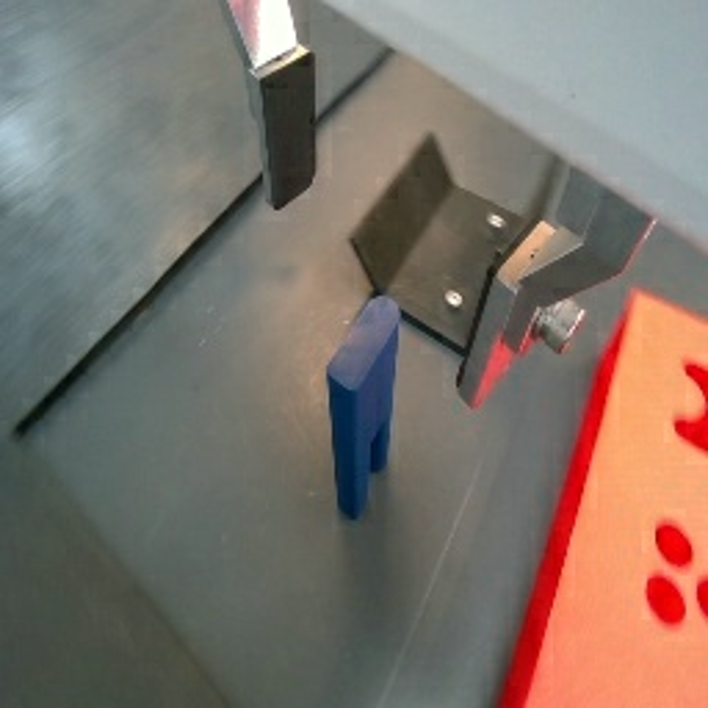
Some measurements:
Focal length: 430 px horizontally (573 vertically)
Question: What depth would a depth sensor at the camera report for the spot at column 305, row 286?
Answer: 332 millimetres

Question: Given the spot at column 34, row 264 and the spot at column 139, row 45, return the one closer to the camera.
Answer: The spot at column 34, row 264

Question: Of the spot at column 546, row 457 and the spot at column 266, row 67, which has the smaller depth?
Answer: The spot at column 266, row 67

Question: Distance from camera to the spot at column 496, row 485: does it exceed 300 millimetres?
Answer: No

